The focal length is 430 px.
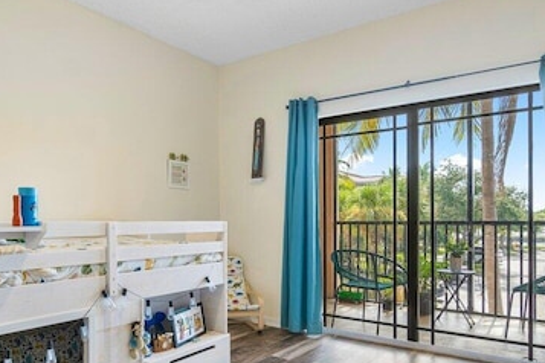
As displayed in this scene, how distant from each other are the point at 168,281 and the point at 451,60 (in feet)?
8.55

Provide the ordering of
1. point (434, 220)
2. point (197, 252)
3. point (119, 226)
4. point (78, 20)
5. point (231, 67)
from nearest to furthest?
point (119, 226), point (197, 252), point (78, 20), point (434, 220), point (231, 67)

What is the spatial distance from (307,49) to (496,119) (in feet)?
5.25

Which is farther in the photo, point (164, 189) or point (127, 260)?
point (164, 189)

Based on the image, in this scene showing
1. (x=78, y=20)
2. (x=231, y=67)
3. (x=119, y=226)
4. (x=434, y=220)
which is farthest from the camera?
(x=231, y=67)

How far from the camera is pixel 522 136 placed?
346 centimetres

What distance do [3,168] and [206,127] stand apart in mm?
2146

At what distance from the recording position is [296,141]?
390cm

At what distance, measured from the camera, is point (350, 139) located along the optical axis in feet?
13.8

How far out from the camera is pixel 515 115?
358 centimetres

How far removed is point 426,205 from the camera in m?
3.69

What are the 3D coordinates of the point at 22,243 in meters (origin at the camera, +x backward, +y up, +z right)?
(-1.72, -0.27, -1.12)

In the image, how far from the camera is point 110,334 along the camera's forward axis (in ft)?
6.07

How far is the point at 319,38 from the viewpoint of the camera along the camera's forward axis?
13.2 feet

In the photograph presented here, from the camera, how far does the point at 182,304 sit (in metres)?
2.56

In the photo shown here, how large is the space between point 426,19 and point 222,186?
2.18m

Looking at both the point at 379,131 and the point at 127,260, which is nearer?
the point at 127,260

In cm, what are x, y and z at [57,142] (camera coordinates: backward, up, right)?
(-282, 28, -151)

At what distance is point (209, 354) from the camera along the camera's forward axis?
2410 millimetres

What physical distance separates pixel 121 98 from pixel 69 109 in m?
0.51

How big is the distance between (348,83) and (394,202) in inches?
41.8

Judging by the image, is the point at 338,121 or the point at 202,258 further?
the point at 338,121

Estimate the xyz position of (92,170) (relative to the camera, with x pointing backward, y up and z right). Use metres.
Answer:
(-3.06, 0.09, -1.36)
